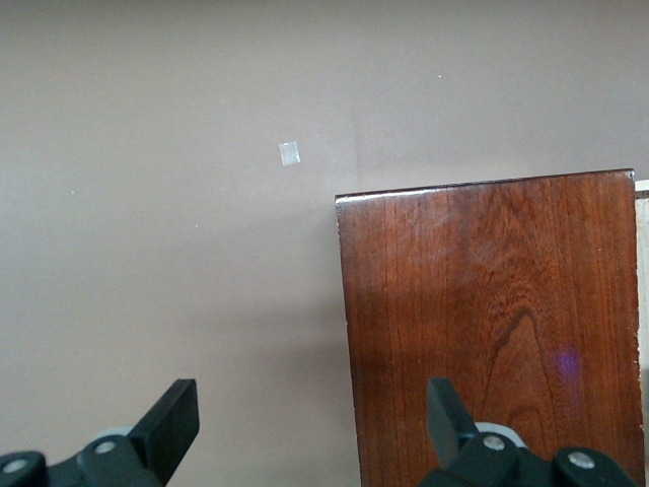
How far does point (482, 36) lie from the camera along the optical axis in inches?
20.46

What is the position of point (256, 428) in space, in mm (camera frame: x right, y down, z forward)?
(-105, 264, 572)

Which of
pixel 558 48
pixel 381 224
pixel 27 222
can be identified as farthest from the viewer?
pixel 27 222

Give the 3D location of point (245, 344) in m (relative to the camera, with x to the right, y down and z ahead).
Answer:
(-0.117, 0.138, 0.563)

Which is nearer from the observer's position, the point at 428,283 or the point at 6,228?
the point at 428,283

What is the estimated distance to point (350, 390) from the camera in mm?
562

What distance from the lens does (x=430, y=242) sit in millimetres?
337

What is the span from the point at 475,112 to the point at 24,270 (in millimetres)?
674

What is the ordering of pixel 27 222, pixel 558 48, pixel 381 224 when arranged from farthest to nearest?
1. pixel 27 222
2. pixel 558 48
3. pixel 381 224

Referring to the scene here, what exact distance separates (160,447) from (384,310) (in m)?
0.243

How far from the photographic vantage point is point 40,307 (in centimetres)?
56.8

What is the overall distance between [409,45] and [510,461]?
1.771ft

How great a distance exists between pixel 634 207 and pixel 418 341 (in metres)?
0.215

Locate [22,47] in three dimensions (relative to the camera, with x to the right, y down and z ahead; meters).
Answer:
(-0.421, -0.277, 0.540)

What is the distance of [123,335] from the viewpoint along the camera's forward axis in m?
0.567

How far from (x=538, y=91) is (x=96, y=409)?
0.772 metres

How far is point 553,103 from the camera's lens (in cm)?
52.4

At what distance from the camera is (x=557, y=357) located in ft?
1.122

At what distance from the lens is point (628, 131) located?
0.524 metres

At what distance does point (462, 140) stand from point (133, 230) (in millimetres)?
476

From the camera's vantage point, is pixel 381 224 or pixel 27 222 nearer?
pixel 381 224

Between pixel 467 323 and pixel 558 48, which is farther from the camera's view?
pixel 558 48

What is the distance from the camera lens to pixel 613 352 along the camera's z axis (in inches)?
13.42
